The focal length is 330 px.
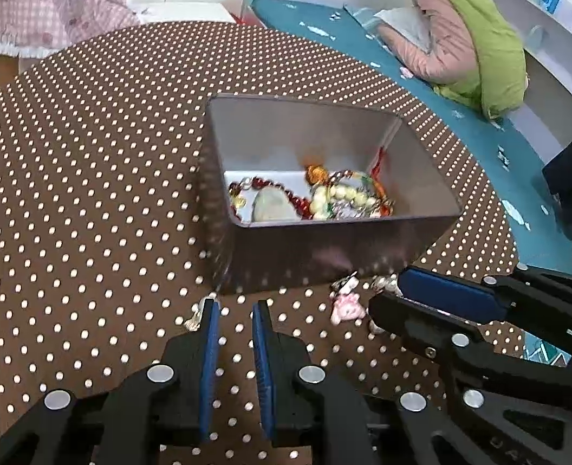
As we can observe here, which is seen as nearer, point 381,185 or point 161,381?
point 161,381

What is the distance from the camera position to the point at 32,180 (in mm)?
184

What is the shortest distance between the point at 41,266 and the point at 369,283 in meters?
0.21

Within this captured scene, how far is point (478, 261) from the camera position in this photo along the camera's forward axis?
0.27 metres

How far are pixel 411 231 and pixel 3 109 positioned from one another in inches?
13.88

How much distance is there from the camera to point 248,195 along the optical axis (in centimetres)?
22.5

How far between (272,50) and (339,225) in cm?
32.6

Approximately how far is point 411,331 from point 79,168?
23.0cm

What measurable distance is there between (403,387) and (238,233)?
0.463ft

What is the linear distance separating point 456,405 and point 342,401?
0.05 m

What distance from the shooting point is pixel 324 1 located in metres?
1.44

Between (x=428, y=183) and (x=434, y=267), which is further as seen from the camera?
(x=434, y=267)

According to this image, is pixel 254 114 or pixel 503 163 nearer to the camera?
pixel 254 114

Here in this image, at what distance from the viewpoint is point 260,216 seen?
0.21 m

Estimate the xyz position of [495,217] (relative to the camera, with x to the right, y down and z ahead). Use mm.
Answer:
(232, -15, 313)

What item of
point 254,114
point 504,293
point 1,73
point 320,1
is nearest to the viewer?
point 504,293

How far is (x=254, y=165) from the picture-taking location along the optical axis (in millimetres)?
235

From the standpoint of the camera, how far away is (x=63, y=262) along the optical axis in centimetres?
16.2

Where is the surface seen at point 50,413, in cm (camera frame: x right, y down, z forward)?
(-5.1, 4.2, 5.2)

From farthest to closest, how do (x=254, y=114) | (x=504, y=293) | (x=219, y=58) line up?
(x=219, y=58) > (x=254, y=114) > (x=504, y=293)

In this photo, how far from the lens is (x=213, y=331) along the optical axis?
0.10m

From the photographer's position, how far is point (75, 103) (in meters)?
0.24

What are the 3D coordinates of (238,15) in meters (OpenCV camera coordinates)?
(-0.195, -1.070, 1.380)
